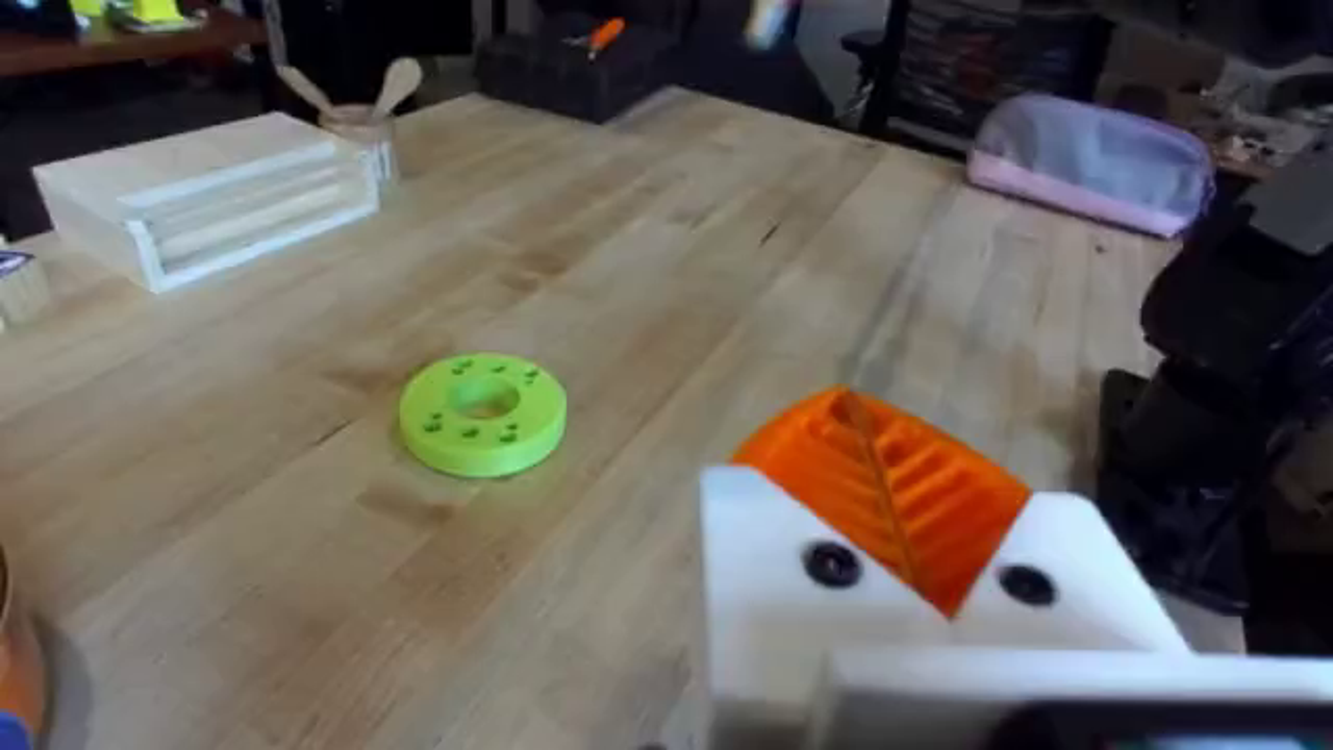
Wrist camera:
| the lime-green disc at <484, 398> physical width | 8.6cm |
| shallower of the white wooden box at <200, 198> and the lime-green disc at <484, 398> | The lime-green disc |
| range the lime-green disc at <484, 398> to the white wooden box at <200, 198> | 26.3cm |
